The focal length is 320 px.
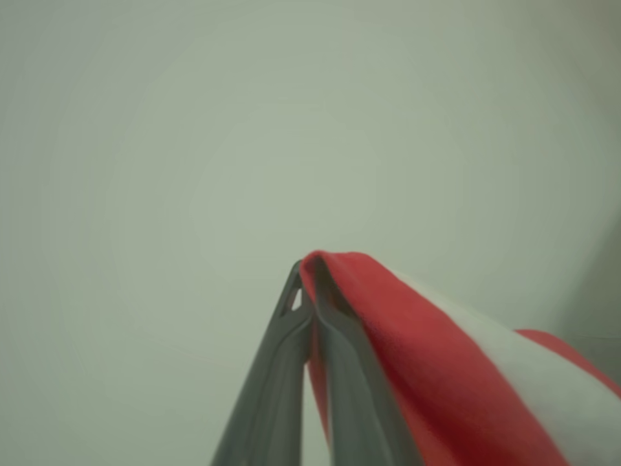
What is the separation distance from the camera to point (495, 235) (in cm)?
60.8

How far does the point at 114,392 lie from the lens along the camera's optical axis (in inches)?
15.45

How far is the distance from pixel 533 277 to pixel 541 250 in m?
0.062

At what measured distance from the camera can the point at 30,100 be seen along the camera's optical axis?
1.345 feet

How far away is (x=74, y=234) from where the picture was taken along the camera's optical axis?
41.2cm

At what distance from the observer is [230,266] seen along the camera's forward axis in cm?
46.8

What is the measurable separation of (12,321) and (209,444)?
28.6 cm

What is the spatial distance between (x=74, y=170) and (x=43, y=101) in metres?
0.102

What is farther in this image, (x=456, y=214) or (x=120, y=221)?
(x=456, y=214)

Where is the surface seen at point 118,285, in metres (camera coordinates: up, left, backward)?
(-0.068, 0.251, -0.418)

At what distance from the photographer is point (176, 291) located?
0.437 metres

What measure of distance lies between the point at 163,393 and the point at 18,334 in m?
0.187

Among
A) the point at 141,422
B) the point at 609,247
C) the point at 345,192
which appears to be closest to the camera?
the point at 141,422

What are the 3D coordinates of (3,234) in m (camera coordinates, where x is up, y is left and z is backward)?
(-0.002, 0.383, -0.387)

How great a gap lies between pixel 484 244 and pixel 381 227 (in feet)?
0.723

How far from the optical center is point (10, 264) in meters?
0.385

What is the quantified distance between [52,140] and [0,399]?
1.057ft

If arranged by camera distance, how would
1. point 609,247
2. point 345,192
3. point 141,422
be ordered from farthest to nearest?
point 609,247 → point 345,192 → point 141,422

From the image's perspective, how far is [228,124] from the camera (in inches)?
18.72

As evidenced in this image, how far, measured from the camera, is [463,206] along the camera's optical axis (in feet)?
1.938

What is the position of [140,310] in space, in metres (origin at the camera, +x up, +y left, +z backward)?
(-0.102, 0.223, -0.419)

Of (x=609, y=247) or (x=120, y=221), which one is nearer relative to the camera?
(x=120, y=221)

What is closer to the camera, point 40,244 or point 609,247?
point 40,244
